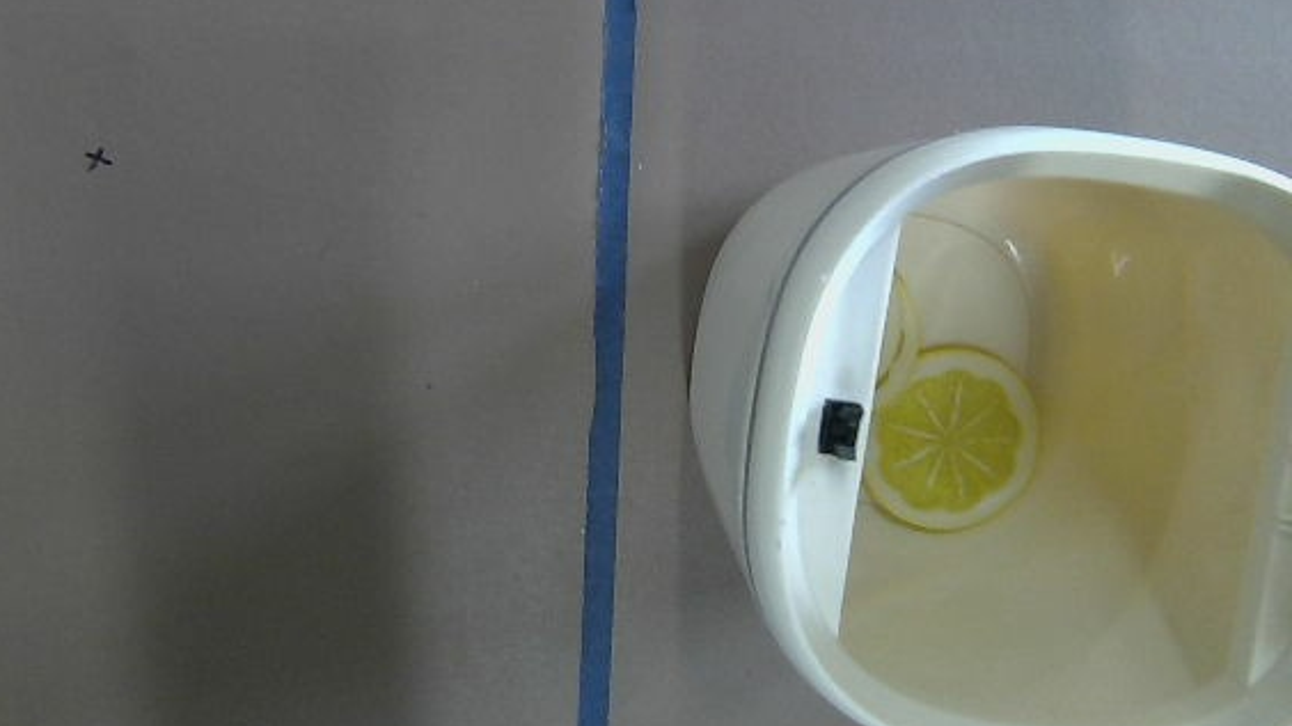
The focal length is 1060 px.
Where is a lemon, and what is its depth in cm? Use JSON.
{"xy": [951, 440], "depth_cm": 34.7}
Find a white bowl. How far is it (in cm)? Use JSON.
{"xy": [766, 399], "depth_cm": 21.9}
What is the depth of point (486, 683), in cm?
35.7
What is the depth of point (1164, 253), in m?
0.288
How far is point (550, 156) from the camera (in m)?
0.344
